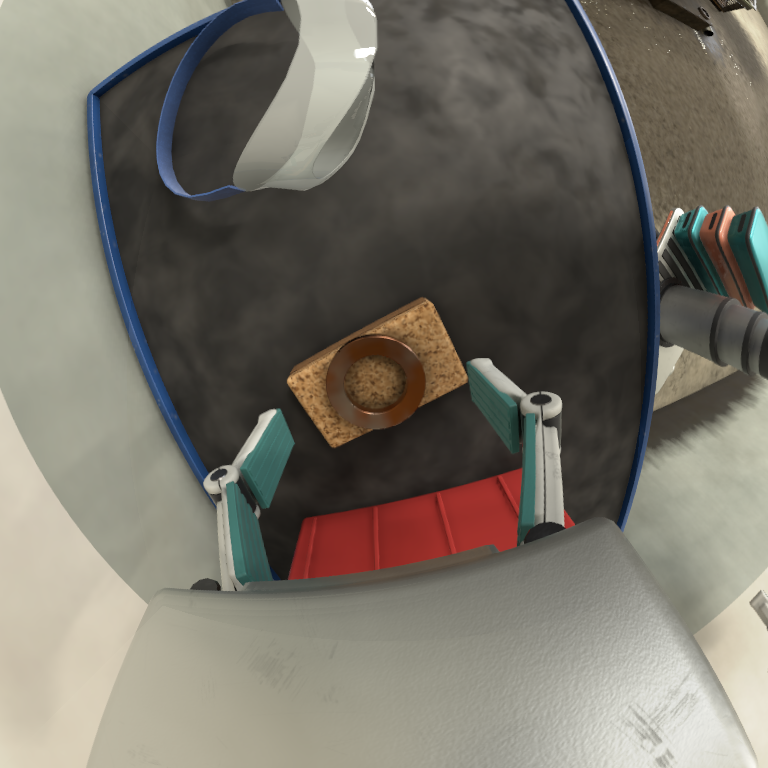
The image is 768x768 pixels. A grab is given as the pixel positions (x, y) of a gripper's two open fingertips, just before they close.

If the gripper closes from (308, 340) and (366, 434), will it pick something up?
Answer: Yes

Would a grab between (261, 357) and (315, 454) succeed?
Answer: No

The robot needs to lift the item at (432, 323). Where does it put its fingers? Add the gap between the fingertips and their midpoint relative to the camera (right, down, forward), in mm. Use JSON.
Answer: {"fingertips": [[315, 335], [369, 434]], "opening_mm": 87, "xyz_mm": [-30, 3, 238]}

